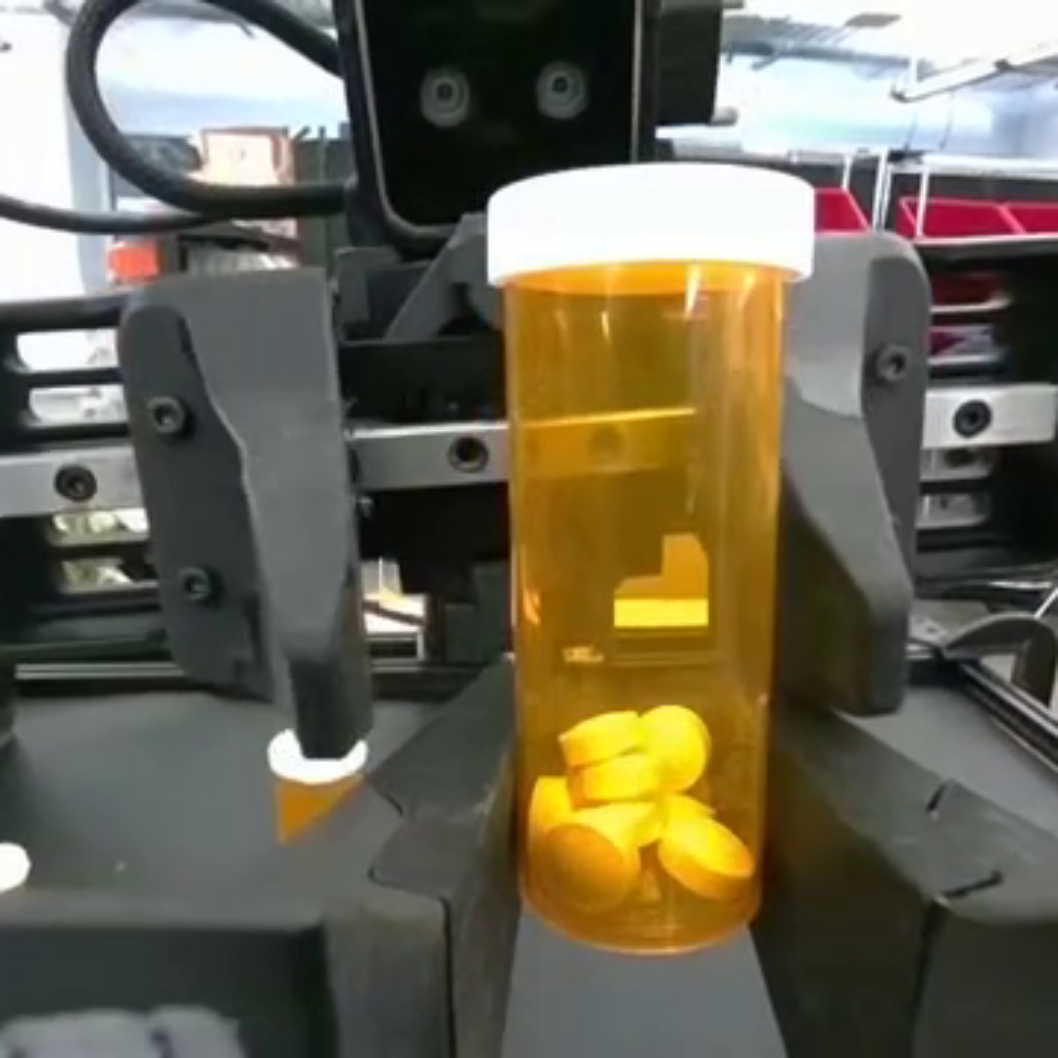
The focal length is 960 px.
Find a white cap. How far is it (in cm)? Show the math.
Position in the image: (674, 210)
Edges: (488, 225), (811, 218)
Size in the image = √((811 − 488)² + (225 − 218)²) = 323 px
Real size ≈ 2.6 cm
Distance from the camera = focal length × real size / size in the image = 960 × 2.6 / 323 = 7.7 cm
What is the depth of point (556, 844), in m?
0.079
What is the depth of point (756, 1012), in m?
0.386
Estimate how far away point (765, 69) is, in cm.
470.7
